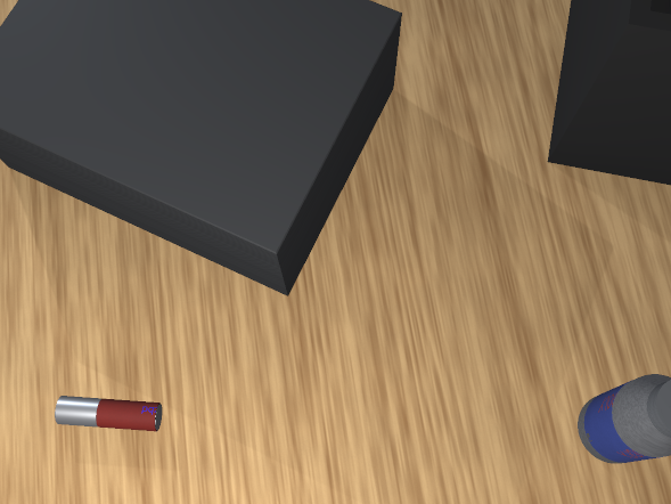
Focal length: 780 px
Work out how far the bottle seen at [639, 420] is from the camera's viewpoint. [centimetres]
41.7 cm.
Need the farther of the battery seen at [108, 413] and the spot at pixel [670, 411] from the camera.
The battery seen at [108, 413].
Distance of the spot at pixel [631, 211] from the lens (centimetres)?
55.4 cm.
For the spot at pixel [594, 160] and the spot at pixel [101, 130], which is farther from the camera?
The spot at pixel [594, 160].
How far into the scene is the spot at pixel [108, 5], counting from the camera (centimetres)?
49.9 cm.
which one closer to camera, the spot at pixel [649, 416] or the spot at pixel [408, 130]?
The spot at pixel [649, 416].
